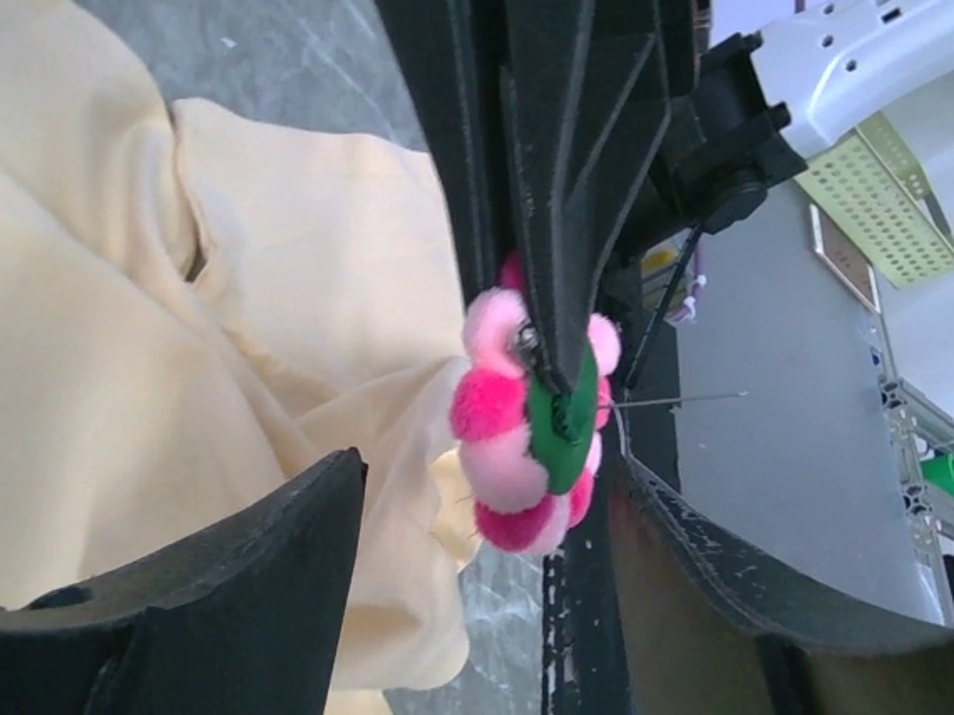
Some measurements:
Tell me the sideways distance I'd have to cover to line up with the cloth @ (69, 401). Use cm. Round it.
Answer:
I'd say 15 centimetres left.
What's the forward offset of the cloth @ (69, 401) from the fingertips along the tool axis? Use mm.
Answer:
Something like 68 millimetres.
